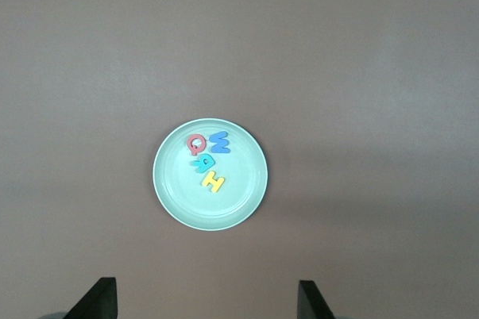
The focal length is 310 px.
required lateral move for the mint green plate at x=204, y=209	left
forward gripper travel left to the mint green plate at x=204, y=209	0.406 m
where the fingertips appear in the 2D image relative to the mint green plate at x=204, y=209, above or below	below
